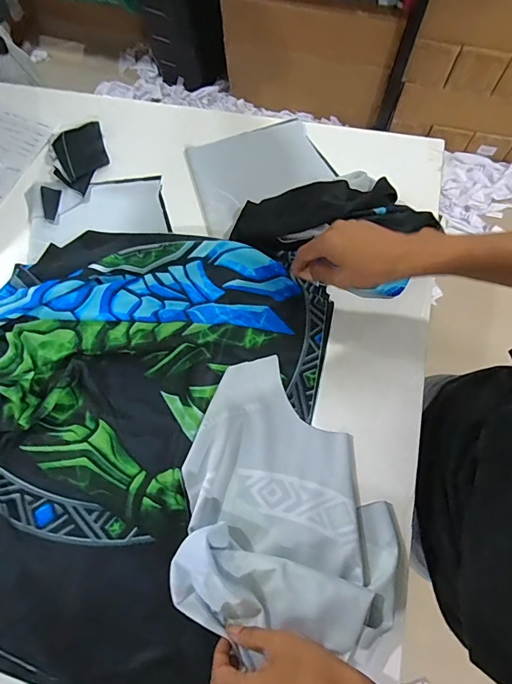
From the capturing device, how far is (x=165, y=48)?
1.664m

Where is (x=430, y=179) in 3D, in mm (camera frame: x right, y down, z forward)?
(262, -244, 608)

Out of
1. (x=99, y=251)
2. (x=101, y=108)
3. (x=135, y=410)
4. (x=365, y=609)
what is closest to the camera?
(x=365, y=609)

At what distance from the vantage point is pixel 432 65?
4.404 feet

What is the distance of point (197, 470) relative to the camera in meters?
0.491

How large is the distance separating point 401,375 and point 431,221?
8.49 inches

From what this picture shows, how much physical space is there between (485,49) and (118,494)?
1.618 metres

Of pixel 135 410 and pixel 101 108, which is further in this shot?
pixel 101 108

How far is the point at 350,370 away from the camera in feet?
1.750

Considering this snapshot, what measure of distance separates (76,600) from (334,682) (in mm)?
297

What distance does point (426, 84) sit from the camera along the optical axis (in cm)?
141.3

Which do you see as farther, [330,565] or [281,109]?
[281,109]

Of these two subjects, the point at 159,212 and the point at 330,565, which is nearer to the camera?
the point at 330,565

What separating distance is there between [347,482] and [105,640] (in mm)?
325

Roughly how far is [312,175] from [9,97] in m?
0.551

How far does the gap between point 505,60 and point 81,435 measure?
5.344 feet

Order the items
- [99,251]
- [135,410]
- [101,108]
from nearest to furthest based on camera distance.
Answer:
[135,410] → [99,251] → [101,108]

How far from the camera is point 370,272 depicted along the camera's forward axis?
41.1 cm

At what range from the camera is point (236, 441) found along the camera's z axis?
1.627 ft

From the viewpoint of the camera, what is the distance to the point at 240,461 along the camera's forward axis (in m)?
0.496

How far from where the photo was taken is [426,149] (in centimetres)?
63.2

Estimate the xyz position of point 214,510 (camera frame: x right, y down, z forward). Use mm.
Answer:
(-49, 195, 468)

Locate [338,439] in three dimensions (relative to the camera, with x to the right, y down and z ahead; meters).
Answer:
(0.103, 0.121, 0.500)
